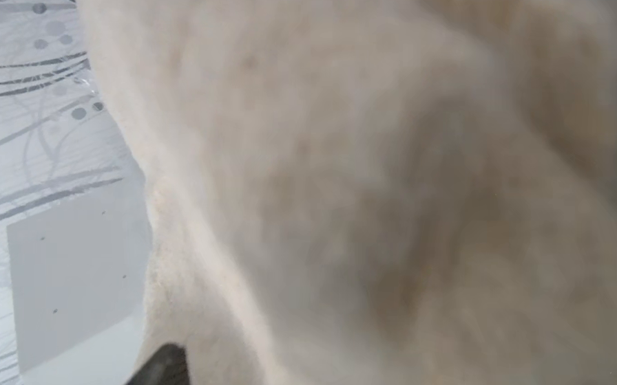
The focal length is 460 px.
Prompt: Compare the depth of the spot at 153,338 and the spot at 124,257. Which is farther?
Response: the spot at 124,257

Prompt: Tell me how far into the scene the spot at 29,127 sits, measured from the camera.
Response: 18.5 inches

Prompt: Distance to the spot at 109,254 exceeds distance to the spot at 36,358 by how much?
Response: 2.3 inches

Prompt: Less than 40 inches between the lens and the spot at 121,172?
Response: yes

